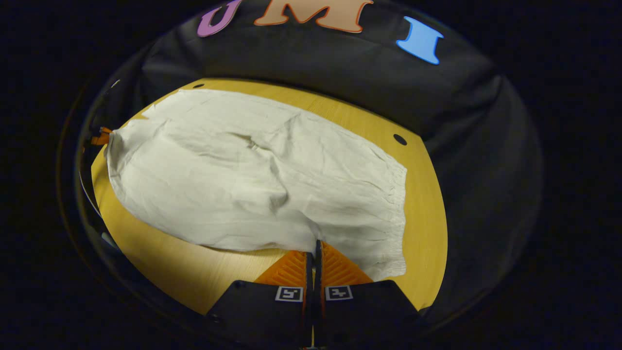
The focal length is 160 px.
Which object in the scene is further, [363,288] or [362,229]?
[362,229]

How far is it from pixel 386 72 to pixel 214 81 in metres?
0.647

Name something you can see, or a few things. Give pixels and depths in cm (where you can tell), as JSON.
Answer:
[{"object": "gathered waistband", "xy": [399, 213]}, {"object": "trousers", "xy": [252, 180], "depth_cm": 20.8}, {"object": "worktop", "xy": [432, 203], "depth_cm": 27.8}]

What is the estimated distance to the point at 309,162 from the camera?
0.840 ft

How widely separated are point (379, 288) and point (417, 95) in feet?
1.814

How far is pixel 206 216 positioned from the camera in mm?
163

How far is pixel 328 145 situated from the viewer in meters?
0.293

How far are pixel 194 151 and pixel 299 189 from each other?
8.21 inches

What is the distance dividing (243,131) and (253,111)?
0.318 feet

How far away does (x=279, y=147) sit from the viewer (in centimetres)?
26.1

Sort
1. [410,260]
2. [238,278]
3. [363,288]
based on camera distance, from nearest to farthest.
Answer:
[363,288] < [238,278] < [410,260]

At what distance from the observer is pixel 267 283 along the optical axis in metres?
0.078

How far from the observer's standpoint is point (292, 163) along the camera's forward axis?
245mm

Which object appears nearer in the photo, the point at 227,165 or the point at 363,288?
the point at 363,288

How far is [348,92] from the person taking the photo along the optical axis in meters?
0.436

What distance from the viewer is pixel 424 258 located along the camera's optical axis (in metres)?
0.189

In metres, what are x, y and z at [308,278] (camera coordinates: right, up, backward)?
(-0.002, -0.077, -0.086)

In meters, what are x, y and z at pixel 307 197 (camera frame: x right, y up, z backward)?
(-0.005, -0.029, -0.213)
